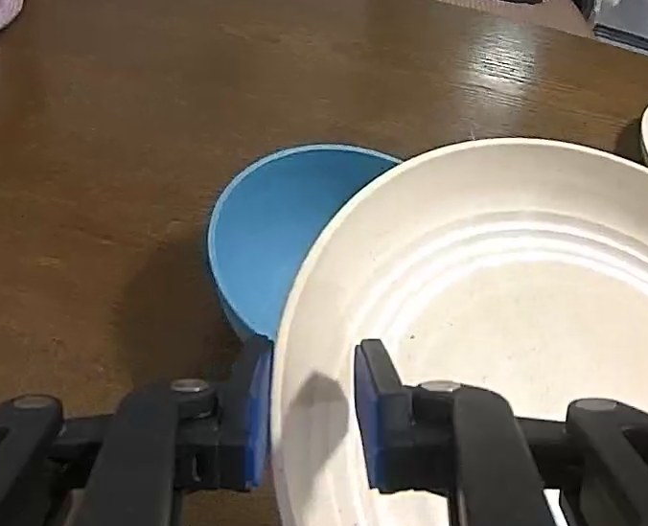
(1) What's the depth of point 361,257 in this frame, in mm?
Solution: 184
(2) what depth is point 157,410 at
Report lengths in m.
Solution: 0.096
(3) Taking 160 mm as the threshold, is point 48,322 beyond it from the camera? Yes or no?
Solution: Yes.
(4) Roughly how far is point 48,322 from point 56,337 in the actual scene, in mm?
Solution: 11
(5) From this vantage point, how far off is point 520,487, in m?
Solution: 0.077
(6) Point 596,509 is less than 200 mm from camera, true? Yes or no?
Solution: Yes.
